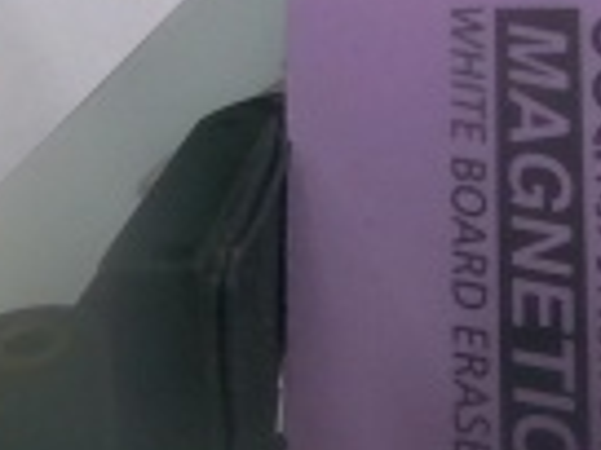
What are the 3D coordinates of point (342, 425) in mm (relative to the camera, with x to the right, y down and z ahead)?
(4, 17, 87)

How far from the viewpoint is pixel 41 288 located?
0.23m

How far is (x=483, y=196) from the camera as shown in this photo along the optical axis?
0.08 m

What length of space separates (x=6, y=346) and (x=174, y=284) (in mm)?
12

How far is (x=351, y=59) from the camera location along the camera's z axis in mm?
85

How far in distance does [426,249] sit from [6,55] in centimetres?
25.9

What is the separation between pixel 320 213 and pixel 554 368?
0.02m

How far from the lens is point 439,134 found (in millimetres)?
83

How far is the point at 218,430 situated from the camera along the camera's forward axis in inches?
2.87

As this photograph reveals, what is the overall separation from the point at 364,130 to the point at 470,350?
0.02 meters

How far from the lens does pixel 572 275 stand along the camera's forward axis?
81 millimetres

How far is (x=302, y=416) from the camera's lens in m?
0.09

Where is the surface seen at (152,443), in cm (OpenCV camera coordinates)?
(-1.0, 1.5, 7.4)

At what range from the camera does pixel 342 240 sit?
8.6 centimetres

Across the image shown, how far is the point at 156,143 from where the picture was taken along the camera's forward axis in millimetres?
216

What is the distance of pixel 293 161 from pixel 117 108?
0.480 feet

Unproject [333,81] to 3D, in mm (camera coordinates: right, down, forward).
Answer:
(3, -13, 85)
